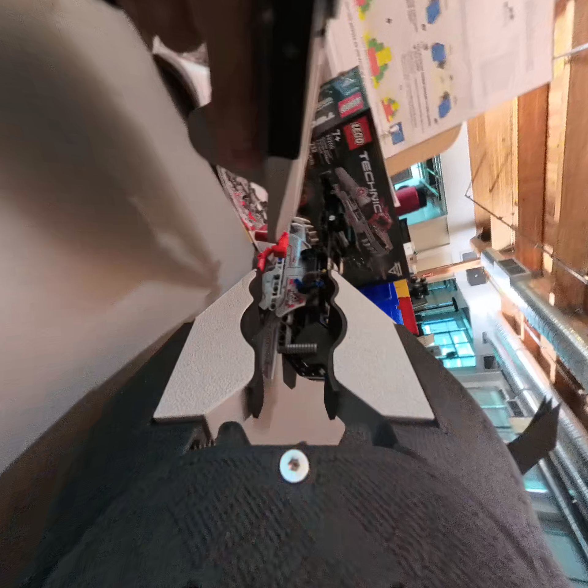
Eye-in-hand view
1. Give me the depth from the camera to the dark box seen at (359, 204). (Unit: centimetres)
37.5 centimetres
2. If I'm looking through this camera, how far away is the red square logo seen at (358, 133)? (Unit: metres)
0.324 metres
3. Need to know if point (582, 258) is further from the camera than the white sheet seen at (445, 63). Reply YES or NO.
YES
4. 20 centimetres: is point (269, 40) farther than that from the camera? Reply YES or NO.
NO
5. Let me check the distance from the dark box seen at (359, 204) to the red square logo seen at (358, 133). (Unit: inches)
3.6 inches
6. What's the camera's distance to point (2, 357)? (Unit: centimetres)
8.4 centimetres
